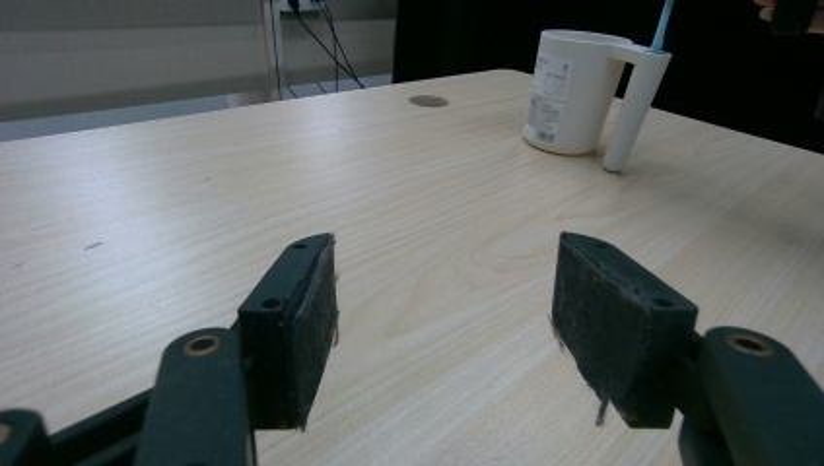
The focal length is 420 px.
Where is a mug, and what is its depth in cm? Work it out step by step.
Location: (570, 90)
Endpoints: (532, 78), (644, 112)
Size in pixels = √((644 - 532)² + (112 - 78)²) = 117 px
Actual size ≈ 9.7 cm
Distance from the camera = focal length × actual size / size in pixels = 420 × 9.7 / 117 = 34.8 cm
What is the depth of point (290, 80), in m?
1.618
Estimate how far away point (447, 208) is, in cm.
29.3
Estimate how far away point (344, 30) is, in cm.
163.5
